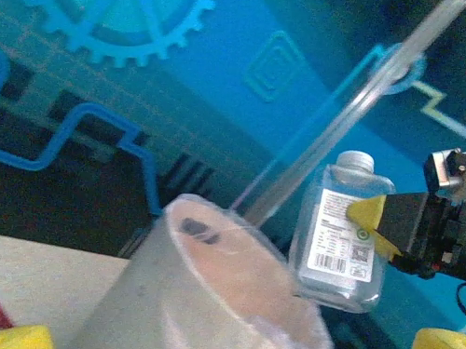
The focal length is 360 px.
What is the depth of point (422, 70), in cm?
82.6
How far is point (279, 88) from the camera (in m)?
0.753
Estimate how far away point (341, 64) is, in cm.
79.9
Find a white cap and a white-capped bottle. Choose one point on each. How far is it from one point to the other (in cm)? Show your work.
White cap: at (358, 159), depth ≈ 38.6 cm
White-capped bottle: at (335, 261), depth ≈ 34.9 cm
Offset across the image ≈ 11.0 cm
Depth offset = 38.6 − 34.9 = 3.7 cm
Total distance = √(offset across the image² + depth offset²) = √(11.0² + 3.7²) = 11.6 cm
